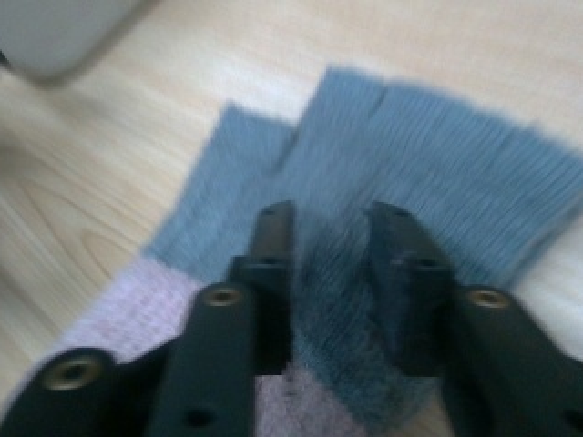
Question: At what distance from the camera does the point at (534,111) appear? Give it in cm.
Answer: approximately 14.6 cm

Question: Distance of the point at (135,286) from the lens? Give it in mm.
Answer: approximately 143 mm

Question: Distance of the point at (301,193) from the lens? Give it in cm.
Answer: approximately 12.7 cm

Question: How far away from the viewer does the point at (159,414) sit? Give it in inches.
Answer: approximately 1.8 in

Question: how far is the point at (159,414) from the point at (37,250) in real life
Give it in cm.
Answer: approximately 15.4 cm

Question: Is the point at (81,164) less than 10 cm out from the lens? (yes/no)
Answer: no

